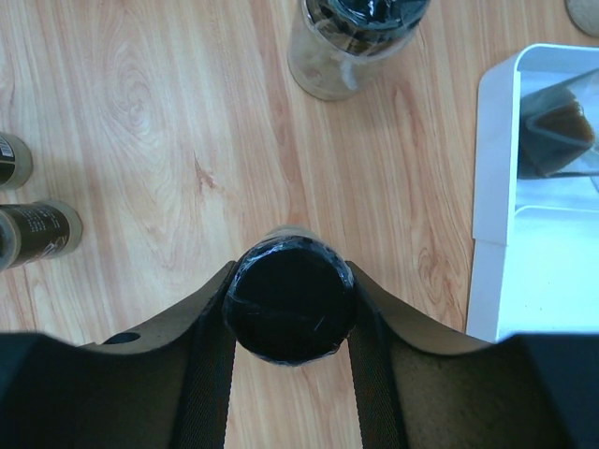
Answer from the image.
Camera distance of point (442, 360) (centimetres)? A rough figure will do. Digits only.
5
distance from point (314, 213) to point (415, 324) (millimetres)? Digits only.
191
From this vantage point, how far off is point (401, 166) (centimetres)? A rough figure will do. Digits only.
28
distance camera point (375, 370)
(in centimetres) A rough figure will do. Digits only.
9
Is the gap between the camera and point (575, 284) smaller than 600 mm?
yes
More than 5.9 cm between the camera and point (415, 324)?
yes
